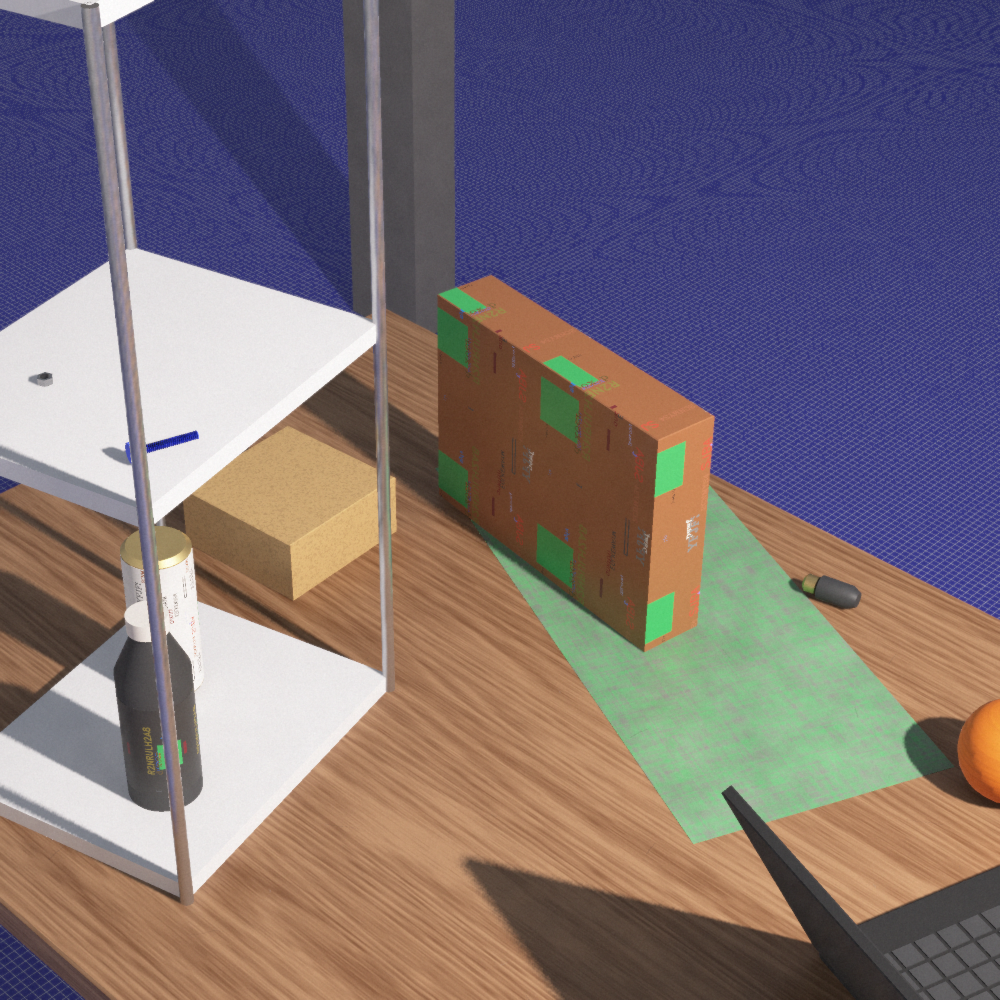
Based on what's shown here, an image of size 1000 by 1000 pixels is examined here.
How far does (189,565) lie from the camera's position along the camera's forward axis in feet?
4.984

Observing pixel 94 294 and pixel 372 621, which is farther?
pixel 372 621

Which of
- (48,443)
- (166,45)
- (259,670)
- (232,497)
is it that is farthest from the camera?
(166,45)

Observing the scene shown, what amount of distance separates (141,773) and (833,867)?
49.8 centimetres

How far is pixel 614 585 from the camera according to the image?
1.653 m

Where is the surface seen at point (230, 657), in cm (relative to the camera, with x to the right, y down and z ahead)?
(-21.4, 12.5, 162.0)

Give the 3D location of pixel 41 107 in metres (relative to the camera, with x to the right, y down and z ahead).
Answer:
(-0.964, -0.825, 4.299)

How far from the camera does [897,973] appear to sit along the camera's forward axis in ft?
3.696

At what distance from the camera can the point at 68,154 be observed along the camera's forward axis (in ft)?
13.500

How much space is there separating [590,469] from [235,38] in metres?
3.232

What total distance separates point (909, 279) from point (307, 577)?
2261 mm

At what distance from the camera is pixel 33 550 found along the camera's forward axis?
69.23 inches

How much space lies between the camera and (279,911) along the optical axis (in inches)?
55.79

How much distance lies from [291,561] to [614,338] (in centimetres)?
192.4

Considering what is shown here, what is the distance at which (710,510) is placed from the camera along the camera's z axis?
1818mm

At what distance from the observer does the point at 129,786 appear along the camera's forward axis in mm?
1480

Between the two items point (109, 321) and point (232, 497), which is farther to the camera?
point (232, 497)
